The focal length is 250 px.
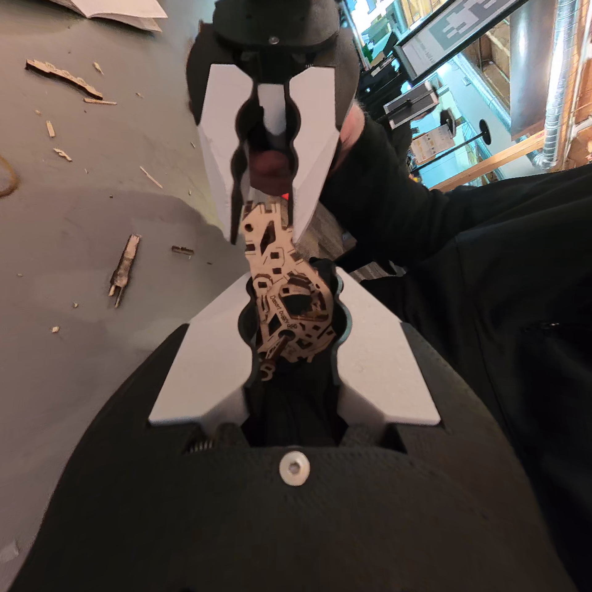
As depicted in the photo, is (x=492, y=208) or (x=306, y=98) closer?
(x=306, y=98)

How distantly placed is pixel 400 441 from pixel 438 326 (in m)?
0.244

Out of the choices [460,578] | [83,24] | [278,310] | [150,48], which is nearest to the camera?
[460,578]

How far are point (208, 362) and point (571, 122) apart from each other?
5850mm

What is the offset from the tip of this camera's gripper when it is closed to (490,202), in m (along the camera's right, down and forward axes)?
(0.252, -0.106, 0.170)

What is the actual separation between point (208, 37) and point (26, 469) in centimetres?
24.0

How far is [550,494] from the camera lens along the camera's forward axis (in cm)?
19.1

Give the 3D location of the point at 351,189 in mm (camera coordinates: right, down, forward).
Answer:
(66, -127, 296)

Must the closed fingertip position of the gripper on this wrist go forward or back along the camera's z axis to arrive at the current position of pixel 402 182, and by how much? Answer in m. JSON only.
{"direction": "forward", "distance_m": 0.167}

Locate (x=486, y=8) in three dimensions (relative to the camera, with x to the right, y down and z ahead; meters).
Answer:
(0.429, -0.647, 0.559)

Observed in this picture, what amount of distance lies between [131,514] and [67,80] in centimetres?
27.7

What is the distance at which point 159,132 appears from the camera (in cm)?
23.5

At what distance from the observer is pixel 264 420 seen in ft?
0.759

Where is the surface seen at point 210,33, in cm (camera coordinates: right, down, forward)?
(-4.9, -15.1, 14.3)

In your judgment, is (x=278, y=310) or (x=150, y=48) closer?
(x=278, y=310)

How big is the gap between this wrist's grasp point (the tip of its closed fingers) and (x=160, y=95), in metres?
0.253

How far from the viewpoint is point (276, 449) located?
2.05 inches

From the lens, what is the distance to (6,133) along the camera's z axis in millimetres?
144

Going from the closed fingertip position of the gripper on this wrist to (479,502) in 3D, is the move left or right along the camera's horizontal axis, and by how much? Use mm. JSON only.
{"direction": "right", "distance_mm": 35}

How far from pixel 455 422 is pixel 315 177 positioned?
0.115 metres

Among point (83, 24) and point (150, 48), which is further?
point (150, 48)

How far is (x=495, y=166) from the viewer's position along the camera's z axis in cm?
420.7

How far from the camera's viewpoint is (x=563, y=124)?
358.6cm

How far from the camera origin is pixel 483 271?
267 mm

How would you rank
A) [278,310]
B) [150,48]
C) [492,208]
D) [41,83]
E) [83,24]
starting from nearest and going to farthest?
[278,310], [41,83], [83,24], [150,48], [492,208]

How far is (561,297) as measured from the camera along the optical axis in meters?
0.221

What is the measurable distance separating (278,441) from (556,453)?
0.223m
